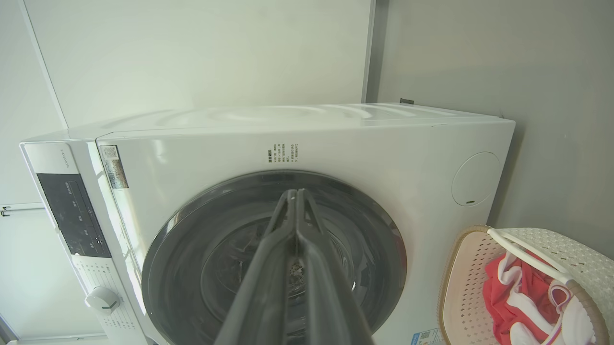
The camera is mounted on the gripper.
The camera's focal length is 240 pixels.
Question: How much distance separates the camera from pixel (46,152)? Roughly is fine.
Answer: 38 cm

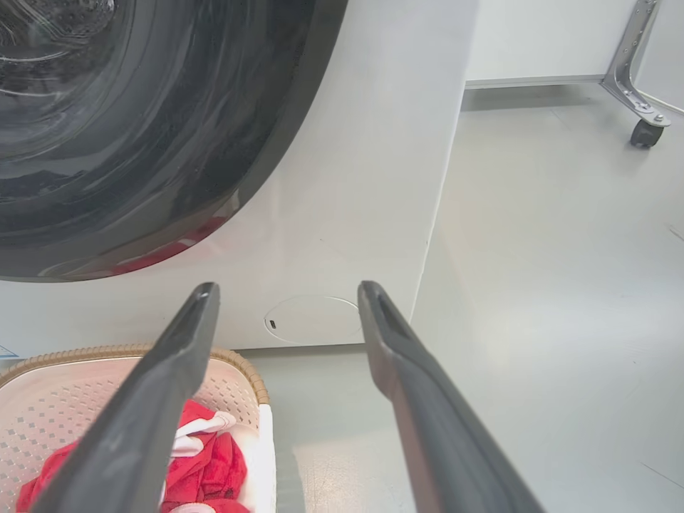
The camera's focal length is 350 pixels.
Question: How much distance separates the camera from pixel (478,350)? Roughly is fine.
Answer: 49 cm

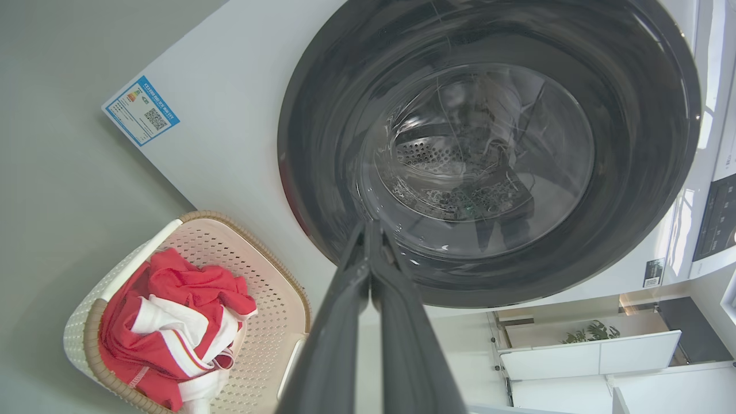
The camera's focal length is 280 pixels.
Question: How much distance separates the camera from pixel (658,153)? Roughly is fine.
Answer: 29 cm

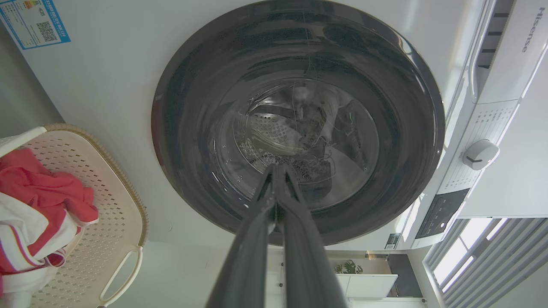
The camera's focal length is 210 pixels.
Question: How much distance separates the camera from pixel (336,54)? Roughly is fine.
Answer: 27 cm

